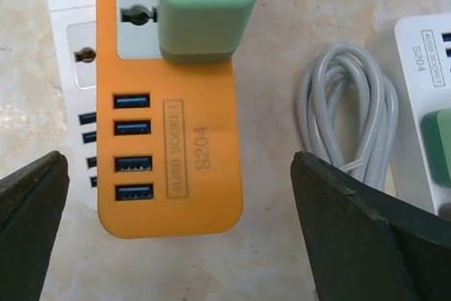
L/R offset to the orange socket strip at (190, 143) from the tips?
Right by 0.003 metres.
